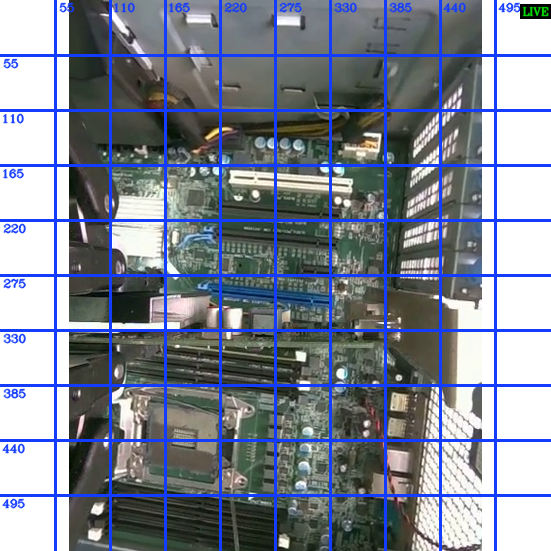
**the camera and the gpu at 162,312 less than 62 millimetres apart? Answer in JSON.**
{"answer": false}

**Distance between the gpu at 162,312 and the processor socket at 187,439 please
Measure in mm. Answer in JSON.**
{"answer_mm": 203}

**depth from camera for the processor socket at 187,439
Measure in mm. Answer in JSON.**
{"answer_mm": 291}

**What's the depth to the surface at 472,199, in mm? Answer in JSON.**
{"answer_mm": 172}

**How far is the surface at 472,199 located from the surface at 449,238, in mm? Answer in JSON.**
{"answer_mm": 20}

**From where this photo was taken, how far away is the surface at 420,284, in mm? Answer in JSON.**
{"answer_mm": 223}

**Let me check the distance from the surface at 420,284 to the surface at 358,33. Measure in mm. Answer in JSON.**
{"answer_mm": 130}

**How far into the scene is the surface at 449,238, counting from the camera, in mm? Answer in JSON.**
{"answer_mm": 183}

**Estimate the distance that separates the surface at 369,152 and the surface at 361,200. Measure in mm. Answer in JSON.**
{"answer_mm": 35}

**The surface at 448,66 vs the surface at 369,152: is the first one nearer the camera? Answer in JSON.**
{"answer": true}

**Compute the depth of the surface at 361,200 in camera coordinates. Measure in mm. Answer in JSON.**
{"answer_mm": 282}

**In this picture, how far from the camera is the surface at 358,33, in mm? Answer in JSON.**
{"answer_mm": 173}

